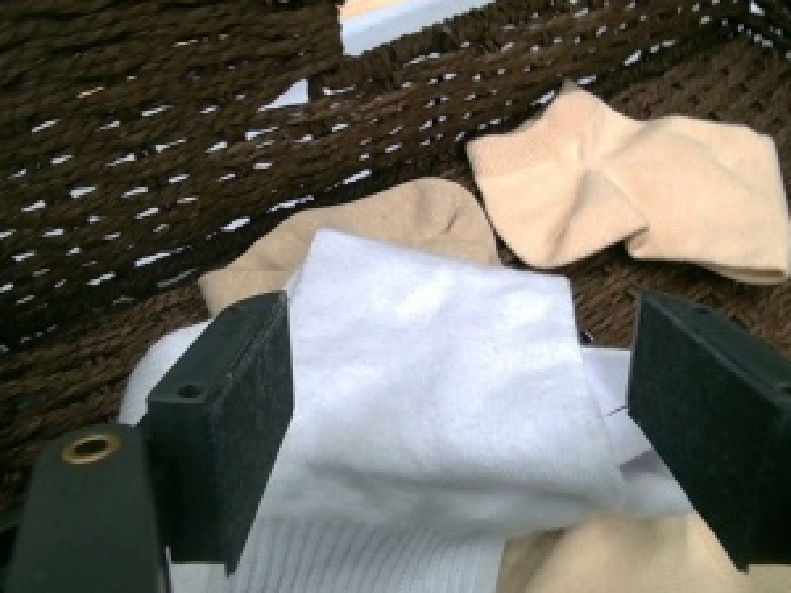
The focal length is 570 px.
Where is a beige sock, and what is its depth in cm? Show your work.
Pixel: (591, 177)
Edge pixels: (476, 169), (781, 191)
Apparent size = sqrt((781 - 476)**2 + (191 - 169)**2) = 306 px
Actual size ~ 11.6 cm
Depth = focal length * actual size / apparent size = 570 * 11.6 / 306 = 21.6 cm
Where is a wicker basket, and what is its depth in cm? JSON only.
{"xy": [72, 159], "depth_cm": 16.0}
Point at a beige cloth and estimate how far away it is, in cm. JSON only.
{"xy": [623, 565], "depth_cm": 14.9}
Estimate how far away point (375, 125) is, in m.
0.206
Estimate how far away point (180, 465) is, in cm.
6.8
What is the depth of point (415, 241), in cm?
21.1
